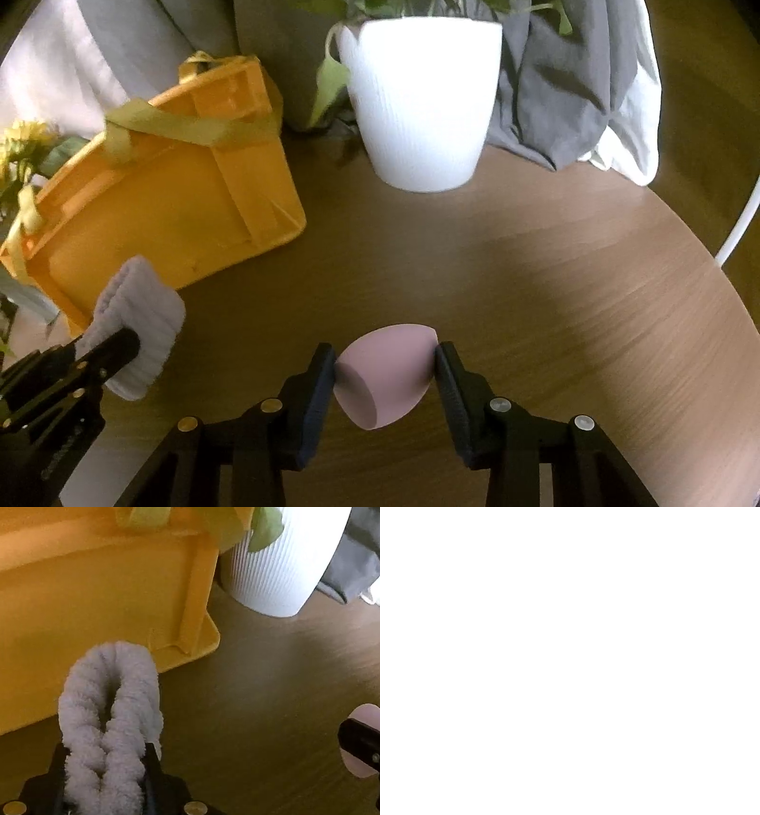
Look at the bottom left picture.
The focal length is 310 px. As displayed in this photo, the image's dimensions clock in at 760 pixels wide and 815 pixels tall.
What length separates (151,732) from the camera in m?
0.11

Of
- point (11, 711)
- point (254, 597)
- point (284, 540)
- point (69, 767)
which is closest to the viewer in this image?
point (69, 767)

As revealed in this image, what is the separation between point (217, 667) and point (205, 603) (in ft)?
0.20

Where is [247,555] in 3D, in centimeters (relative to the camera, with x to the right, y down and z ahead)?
(6.2, -10.3, 29.3)

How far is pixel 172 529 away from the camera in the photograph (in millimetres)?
144

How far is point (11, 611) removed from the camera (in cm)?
12.3

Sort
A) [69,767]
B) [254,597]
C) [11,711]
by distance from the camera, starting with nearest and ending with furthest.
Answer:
[69,767] < [11,711] < [254,597]

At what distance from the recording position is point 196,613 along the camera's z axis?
215 millimetres

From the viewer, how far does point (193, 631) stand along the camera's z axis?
0.22 m

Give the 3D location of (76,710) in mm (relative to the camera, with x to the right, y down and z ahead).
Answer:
(-43, 19, 110)

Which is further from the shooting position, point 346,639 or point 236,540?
point 346,639

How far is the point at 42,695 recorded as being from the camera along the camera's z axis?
0.17 metres

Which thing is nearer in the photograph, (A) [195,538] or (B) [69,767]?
(B) [69,767]

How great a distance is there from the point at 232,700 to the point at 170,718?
0.174 feet

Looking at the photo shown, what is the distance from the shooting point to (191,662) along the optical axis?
0.25 metres

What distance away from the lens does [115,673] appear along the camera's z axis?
12.9 centimetres

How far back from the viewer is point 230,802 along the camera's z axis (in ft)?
0.56

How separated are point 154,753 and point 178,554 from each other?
11.5 cm

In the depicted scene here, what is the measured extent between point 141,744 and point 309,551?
254 mm

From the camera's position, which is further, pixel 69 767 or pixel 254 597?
pixel 254 597

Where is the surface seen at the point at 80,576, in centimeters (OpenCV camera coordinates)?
(-5.1, -4.2, 13.6)

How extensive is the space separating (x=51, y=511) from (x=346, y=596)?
41.7 cm

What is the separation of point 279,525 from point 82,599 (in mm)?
168
